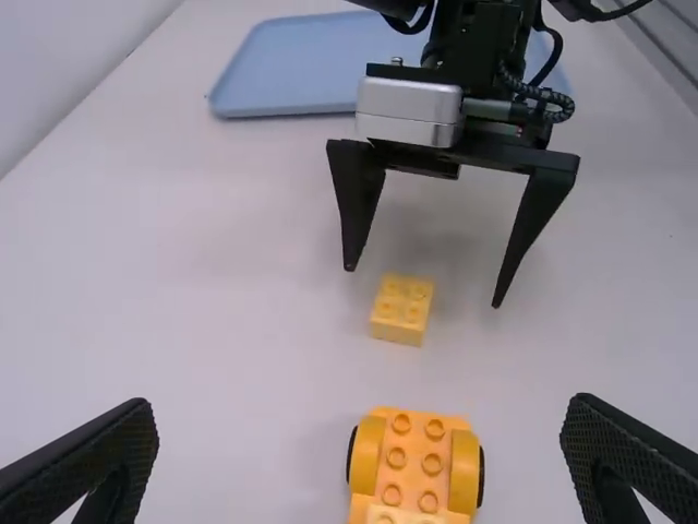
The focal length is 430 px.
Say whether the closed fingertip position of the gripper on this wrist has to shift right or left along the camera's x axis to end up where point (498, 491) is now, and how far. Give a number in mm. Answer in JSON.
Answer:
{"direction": "right", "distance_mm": 66}

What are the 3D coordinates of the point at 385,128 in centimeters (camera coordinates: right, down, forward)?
(1.2, -6.0, 18.4)

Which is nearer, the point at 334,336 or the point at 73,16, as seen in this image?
the point at 334,336

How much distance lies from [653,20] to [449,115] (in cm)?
51.1

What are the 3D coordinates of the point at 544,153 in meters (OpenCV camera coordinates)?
(0.091, -0.055, 0.206)

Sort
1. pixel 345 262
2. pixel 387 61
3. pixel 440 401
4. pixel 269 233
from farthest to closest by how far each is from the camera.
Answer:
pixel 387 61 → pixel 269 233 → pixel 345 262 → pixel 440 401

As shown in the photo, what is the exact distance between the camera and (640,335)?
25.0 centimetres

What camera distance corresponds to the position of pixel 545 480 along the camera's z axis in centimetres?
20.3

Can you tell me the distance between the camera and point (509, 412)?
0.226m

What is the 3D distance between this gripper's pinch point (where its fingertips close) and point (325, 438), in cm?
14.2

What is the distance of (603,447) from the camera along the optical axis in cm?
8.0

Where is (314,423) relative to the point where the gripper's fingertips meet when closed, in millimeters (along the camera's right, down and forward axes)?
(-24, 50, 135)

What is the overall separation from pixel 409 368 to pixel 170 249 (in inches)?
8.13

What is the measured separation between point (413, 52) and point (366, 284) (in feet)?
1.198

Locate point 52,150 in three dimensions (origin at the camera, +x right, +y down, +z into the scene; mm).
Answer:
(-323, -123, 446)

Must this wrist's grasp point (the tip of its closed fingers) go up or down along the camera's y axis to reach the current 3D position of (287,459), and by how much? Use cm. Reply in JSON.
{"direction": "down", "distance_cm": 6.5}

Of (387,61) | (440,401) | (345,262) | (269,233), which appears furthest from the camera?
(387,61)

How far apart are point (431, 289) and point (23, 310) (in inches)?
11.27

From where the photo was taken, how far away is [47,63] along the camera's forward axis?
495 mm

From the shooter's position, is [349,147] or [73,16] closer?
[349,147]

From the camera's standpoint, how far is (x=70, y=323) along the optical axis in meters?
0.289

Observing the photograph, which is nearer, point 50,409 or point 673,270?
point 50,409

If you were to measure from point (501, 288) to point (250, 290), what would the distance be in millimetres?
165

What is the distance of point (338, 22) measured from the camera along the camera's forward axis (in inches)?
23.88

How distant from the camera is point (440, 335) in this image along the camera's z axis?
261 millimetres

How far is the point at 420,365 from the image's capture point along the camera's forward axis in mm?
248

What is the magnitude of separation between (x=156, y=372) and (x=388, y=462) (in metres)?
0.154
